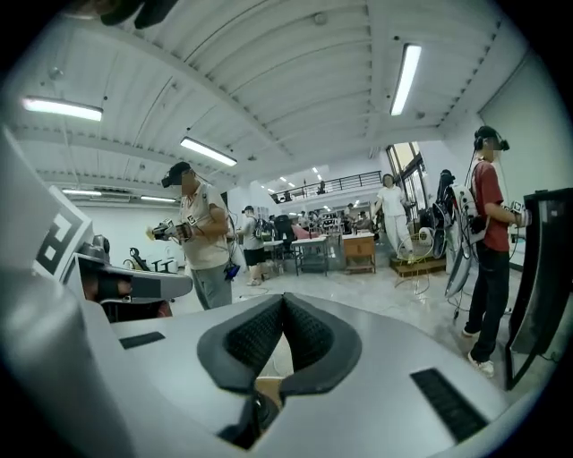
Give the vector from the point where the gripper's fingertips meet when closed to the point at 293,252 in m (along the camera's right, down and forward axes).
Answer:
(0.227, 0.571, 3.345)

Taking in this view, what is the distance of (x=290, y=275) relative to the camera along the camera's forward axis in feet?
9.202

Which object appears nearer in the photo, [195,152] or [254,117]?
[254,117]

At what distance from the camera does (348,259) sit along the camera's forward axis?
7.925 ft

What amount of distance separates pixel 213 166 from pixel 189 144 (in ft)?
4.502

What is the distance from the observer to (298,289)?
2.071 m

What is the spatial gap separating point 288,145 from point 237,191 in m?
1.935

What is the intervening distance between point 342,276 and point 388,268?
902mm

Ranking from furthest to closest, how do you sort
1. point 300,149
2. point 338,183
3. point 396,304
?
point 338,183, point 300,149, point 396,304

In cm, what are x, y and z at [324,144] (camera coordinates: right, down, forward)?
(84.9, -179.2, 256.3)

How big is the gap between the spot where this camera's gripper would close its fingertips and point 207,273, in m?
0.948

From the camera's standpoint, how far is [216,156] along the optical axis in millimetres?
2012

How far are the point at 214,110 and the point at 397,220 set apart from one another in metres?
3.223

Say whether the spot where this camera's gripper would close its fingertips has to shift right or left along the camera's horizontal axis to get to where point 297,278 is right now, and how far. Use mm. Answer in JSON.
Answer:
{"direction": "right", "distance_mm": 261}

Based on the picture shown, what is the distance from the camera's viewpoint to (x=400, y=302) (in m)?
1.138

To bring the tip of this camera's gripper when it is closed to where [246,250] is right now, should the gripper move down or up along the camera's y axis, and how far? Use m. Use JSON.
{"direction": "down", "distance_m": 0.371}

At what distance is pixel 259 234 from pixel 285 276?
105.4cm

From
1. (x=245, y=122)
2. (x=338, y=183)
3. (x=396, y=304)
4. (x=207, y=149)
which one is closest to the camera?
(x=396, y=304)

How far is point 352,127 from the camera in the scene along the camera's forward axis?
2.015 m

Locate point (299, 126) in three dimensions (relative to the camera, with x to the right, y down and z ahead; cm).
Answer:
(25.2, -173.1, 198.1)

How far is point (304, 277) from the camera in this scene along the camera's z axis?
8.366ft

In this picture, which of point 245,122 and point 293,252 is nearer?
point 245,122

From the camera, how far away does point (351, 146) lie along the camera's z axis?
2414 millimetres

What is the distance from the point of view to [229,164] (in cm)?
233.7

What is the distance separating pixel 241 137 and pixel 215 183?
1847 millimetres

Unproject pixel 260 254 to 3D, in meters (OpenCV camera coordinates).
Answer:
(-0.472, 0.501, 2.565)

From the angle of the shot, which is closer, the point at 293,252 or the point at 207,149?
the point at 207,149
